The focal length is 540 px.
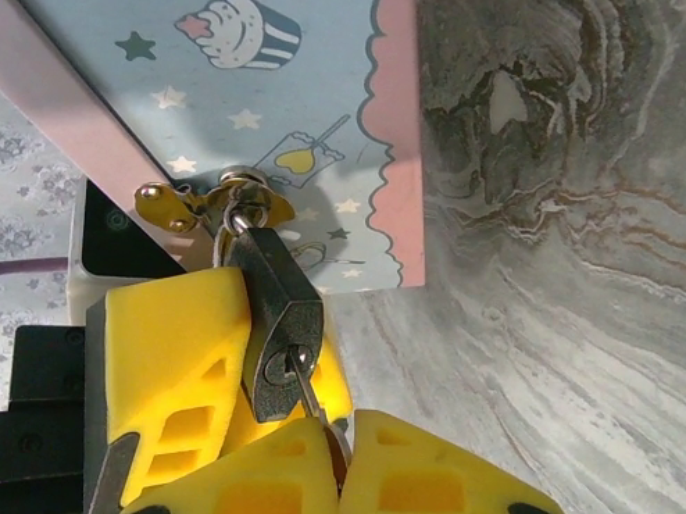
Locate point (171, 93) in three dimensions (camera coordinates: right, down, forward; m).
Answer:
(-0.032, -0.031, 0.100)

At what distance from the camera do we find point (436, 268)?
23.7 centimetres

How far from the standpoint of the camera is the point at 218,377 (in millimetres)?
111

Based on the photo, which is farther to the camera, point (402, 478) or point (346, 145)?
point (346, 145)

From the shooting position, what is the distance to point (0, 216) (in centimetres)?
65.1

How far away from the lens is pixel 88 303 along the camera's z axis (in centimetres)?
18.8

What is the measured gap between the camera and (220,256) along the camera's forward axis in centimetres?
13.4

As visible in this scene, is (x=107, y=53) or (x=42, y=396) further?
(x=42, y=396)

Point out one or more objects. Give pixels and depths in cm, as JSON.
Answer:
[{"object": "tin", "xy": [263, 72], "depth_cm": 9.8}, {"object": "key", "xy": [306, 392], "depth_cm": 11.2}, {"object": "padlock", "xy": [278, 329], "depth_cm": 10.4}]

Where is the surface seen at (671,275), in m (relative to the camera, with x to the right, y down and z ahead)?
(0.066, 0.004, 0.109)

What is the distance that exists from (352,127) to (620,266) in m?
0.068

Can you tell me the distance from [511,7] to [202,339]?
0.405 feet

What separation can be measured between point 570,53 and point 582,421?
0.310 feet

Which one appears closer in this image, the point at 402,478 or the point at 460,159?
the point at 402,478

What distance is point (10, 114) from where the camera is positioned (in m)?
0.655

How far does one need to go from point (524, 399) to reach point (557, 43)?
107 mm

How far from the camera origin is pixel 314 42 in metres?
0.092

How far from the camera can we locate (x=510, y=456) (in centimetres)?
19.0
